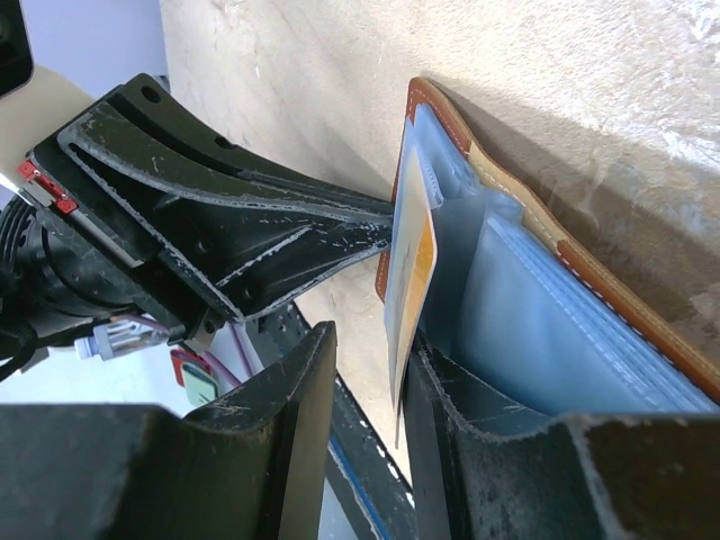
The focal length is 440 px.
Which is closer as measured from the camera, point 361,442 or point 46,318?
point 46,318

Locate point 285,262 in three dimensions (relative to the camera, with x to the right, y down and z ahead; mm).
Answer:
(-36, -6, 192)

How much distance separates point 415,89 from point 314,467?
13.0cm

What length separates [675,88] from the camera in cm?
9.4

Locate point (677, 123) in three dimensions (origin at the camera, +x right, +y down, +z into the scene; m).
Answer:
(0.067, -0.034, 0.096)

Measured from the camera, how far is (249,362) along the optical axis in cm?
49.5

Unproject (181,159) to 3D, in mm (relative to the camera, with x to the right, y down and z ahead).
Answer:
(-70, -44, 163)

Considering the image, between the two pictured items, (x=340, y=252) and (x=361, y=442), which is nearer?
(x=340, y=252)

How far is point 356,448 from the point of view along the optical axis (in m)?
0.298

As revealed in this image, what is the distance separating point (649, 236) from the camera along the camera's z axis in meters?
0.106

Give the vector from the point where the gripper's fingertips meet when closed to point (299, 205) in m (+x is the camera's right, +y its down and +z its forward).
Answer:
(-0.025, -0.045, 0.021)

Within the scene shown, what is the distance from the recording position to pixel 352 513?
32.5 cm

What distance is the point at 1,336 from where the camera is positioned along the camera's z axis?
21.8cm

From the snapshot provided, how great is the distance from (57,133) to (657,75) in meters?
0.178

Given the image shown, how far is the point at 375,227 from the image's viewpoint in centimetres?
17.9

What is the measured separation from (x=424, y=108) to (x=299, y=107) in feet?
0.395

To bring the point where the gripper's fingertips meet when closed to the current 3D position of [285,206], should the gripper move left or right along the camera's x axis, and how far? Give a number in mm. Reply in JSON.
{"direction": "left", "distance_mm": 31}

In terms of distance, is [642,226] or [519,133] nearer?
[642,226]

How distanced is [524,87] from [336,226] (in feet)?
0.281

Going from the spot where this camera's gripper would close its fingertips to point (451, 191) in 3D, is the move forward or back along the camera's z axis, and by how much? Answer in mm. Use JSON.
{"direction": "back", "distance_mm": 19}

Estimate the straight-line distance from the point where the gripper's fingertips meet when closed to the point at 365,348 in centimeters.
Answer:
10.8

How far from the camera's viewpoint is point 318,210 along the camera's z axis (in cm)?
17.2

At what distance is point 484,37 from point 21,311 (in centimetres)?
23.2

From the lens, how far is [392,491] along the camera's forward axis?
0.877 ft

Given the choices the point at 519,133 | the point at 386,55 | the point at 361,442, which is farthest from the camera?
the point at 361,442

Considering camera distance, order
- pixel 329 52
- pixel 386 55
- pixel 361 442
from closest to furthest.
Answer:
pixel 386 55
pixel 329 52
pixel 361 442

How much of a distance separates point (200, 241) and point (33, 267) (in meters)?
0.082
